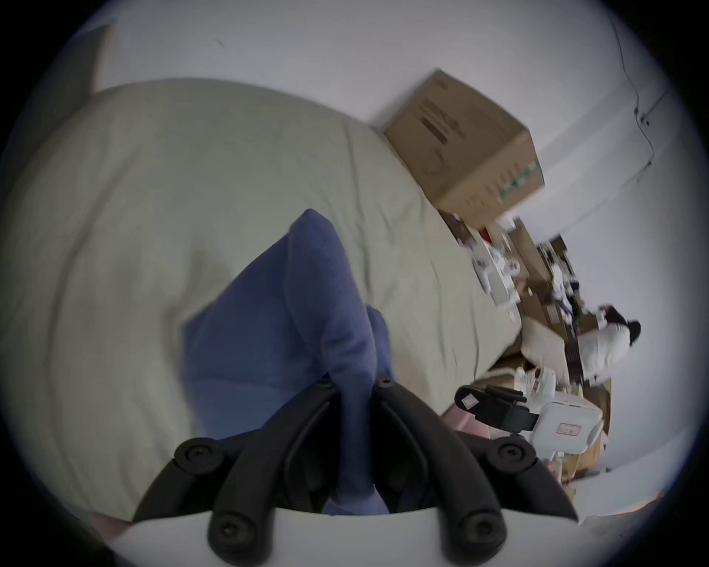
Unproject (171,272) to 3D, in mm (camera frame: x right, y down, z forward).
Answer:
(-211, -14, 182)

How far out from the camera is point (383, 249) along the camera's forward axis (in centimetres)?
41.2

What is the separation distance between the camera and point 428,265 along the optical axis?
492mm

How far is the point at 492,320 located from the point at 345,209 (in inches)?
22.72

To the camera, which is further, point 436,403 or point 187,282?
point 436,403

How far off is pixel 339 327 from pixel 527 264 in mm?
1774

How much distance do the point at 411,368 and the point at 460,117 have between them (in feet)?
2.967

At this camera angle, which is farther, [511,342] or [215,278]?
[511,342]

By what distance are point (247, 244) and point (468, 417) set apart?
495mm

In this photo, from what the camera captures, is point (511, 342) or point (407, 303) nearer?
point (407, 303)

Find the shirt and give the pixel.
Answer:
(291, 315)

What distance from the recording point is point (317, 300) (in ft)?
0.345

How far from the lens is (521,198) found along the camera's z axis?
0.759m

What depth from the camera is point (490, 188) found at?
677 mm

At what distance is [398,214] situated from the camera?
52.3 centimetres

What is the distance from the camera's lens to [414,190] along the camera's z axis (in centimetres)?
68.8

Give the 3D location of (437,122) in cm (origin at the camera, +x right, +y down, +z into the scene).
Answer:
(35.2, -69.3, 67.7)

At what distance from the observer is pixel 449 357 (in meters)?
0.386
